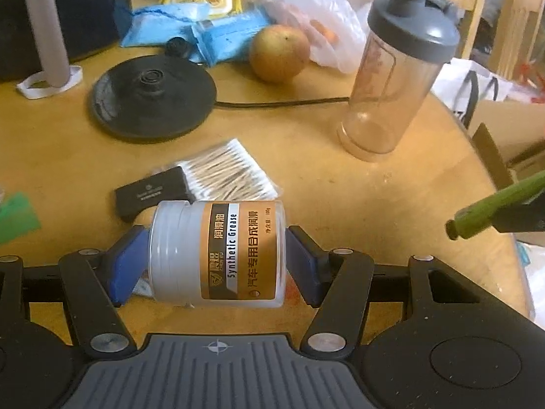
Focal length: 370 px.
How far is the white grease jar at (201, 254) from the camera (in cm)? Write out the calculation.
True size: about 5.1 cm
Endpoints: (149, 254), (284, 254)
Size in pixels = 284 - 149 = 135 px
Distance = focal length * true size / size in pixels = 370 * 5.1 / 135 = 14.0 cm
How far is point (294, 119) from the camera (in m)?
0.399
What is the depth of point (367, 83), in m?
0.319
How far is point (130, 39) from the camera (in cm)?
44.3
